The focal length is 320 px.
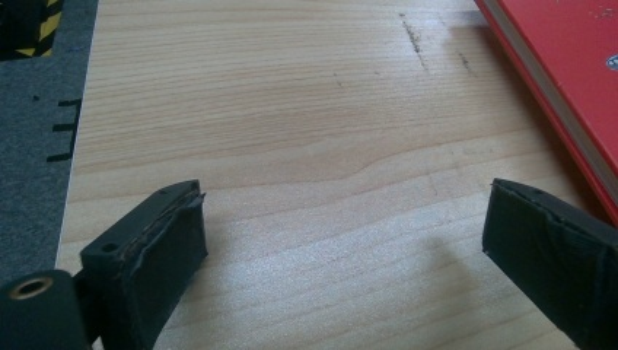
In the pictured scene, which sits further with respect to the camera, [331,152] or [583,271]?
[331,152]

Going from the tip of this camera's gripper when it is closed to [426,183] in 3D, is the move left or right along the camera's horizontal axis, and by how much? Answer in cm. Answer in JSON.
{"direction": "right", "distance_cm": 3.4}

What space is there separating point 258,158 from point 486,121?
9.6 cm

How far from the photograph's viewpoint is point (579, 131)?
0.112m

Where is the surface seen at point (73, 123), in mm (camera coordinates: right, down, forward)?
(-624, -137, 829)

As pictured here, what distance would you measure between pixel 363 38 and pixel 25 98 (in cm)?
107.7

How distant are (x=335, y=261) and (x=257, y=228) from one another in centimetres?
2.8

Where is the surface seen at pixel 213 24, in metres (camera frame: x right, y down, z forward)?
(-0.047, -0.073, 0.153)

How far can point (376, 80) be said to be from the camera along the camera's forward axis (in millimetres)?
141

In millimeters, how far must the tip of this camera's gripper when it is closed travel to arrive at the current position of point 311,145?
23

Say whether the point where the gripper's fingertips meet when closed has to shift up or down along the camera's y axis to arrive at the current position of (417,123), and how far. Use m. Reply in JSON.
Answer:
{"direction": "up", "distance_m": 0.029}

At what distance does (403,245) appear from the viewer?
4.19 inches

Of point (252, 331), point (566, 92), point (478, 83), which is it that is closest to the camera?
point (252, 331)

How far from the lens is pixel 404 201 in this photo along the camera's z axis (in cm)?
11.4

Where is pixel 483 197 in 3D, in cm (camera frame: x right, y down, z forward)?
(6.4, 0.8, 11.6)

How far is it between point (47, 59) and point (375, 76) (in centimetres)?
116.4

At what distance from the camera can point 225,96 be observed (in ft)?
0.434

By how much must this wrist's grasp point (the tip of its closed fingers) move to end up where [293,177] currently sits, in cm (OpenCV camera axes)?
(-1.5, -0.7, 0.3)

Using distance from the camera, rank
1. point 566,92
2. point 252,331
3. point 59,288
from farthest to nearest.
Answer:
point 566,92, point 252,331, point 59,288

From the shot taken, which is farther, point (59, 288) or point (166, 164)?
point (166, 164)

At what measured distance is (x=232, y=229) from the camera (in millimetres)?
106

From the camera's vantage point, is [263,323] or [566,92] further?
[566,92]

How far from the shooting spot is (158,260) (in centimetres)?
6.6

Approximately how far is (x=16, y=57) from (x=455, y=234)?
1.282 metres

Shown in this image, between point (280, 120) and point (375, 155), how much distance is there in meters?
0.040

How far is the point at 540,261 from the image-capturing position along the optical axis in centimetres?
7.2

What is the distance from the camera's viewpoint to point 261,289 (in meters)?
0.098
